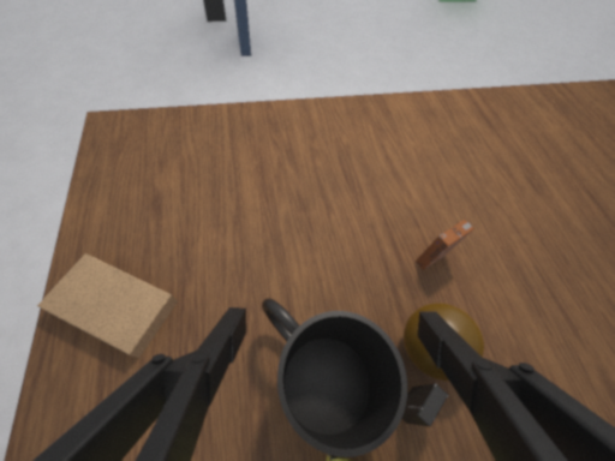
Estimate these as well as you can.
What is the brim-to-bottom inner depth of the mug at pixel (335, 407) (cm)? 8.1
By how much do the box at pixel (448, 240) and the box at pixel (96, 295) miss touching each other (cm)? 26.4
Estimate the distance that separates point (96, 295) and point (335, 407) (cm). 24.4
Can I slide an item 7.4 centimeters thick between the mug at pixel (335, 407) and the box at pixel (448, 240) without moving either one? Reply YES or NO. YES
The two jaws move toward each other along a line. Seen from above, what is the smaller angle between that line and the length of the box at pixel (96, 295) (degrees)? 22
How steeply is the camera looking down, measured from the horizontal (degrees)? 60
